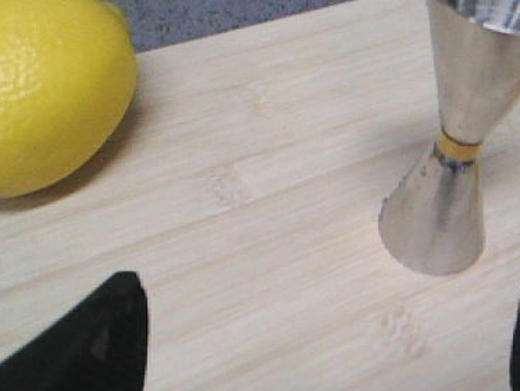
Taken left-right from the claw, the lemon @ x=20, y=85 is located 10 cm left.
